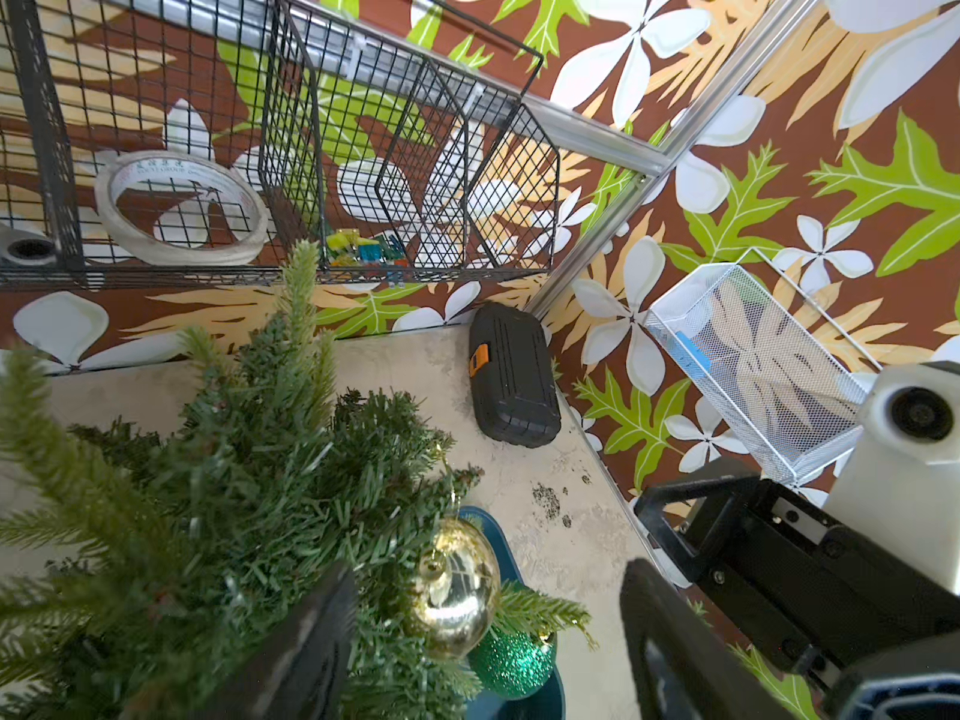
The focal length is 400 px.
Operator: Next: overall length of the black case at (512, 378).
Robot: 25.0 centimeters
